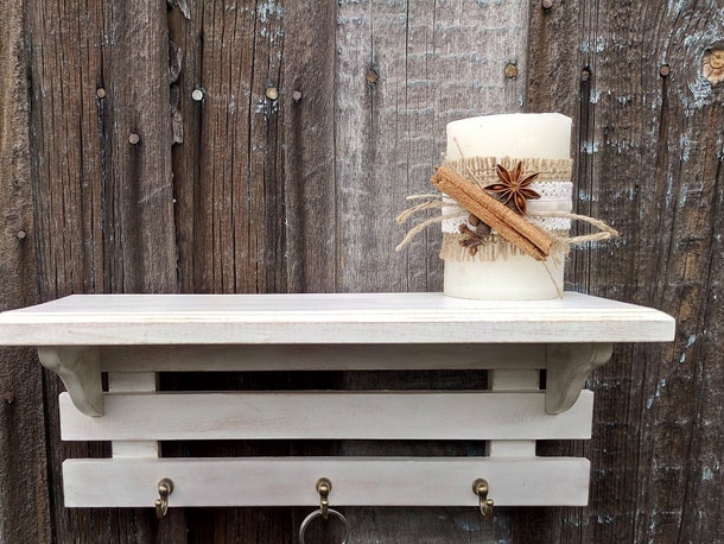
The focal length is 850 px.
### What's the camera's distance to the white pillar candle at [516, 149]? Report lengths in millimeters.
445 millimeters.

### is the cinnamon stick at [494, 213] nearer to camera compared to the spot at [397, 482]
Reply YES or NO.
YES.

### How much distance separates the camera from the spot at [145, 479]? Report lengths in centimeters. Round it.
52 centimeters.

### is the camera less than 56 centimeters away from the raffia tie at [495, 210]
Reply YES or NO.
YES.

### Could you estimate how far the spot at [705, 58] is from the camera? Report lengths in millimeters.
526 millimeters.

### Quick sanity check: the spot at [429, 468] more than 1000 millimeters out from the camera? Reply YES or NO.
NO.

